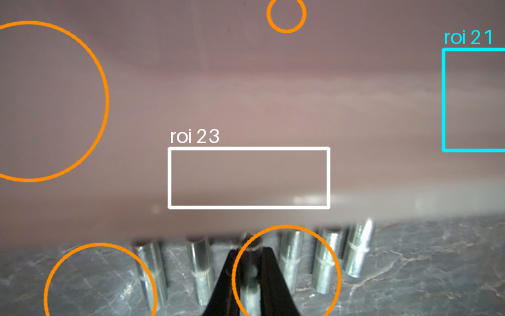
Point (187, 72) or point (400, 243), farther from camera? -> point (400, 243)
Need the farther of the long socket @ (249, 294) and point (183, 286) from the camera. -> point (183, 286)
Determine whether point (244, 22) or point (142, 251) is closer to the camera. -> point (244, 22)
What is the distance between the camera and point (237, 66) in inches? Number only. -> 2.8
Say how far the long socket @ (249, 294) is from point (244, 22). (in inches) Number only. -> 4.4
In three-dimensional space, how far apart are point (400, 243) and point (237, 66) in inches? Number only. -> 5.8
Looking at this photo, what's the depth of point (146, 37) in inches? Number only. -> 2.5
